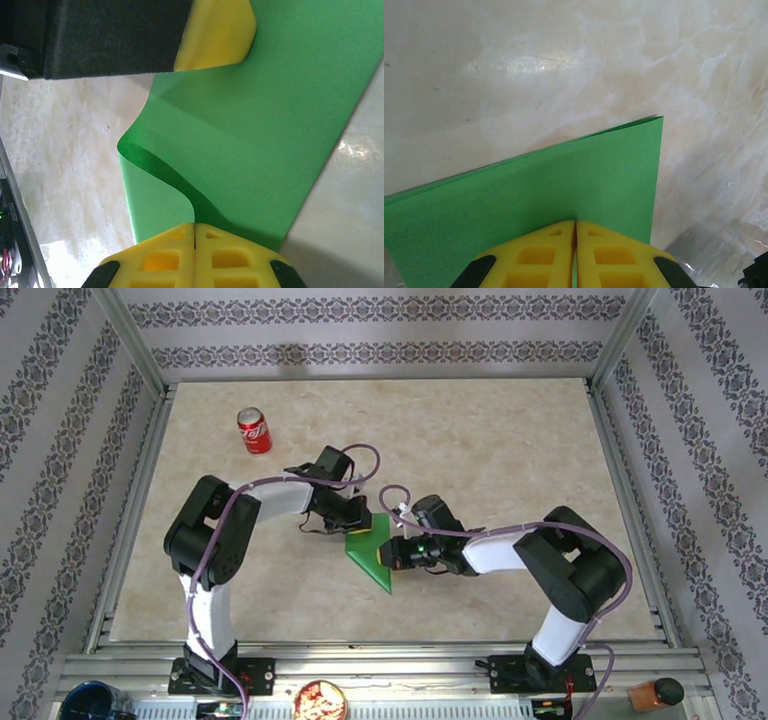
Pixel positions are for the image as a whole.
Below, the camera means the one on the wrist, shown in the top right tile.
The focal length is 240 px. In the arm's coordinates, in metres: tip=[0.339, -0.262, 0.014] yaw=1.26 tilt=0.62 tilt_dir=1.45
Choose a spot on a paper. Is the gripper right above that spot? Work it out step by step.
Paper: at (564, 180)
Going straight down, the gripper lands at: (574, 231)
Gap right in the picture: about -0.005 m
Gap up in the picture: about 0.025 m
Picture right, in the arm's axes = (cos(yaw), sin(yaw)) = (cos(1.26), sin(1.26)) = (0.306, 0.952)
Picture up, in the arm's axes = (-sin(yaw), cos(yaw)) = (-0.952, 0.306)
Move = gap right * picture right + gap up * picture up = -0.005 * (0.306, 0.952) + 0.025 * (-0.952, 0.306) = (-0.025, 0.003) m
Target = tip + move = (0.339, -0.262) + (-0.025, 0.003) = (0.314, -0.259) m
Distance to move = sqrt((-0.025)^2 + 0.003^2) = 0.025 m
Lined up (within 0.02 m)? 0.025 >= 0.02, so no
